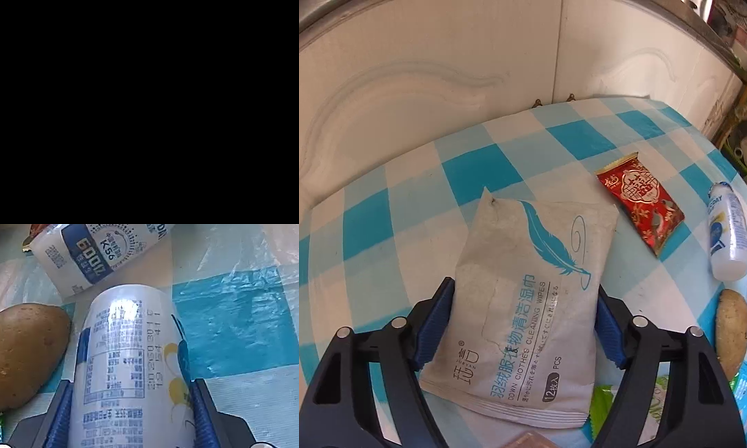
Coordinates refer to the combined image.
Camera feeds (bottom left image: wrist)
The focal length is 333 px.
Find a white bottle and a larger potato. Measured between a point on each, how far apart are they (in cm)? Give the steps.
White bottle: at (129, 407), depth: about 9.0 cm
Larger potato: at (10, 359), depth: about 14.9 cm
Offset across the image: about 5.8 cm
Depth offset = 14.9 - 9.0 = 5.9 cm
Distance = sqrt(offset across the image^2 + depth offset^2) = sqrt(5.8^2 + 5.9^2) = 8.3 cm
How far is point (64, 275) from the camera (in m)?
0.169
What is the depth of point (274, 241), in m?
0.169
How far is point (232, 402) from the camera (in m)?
0.123
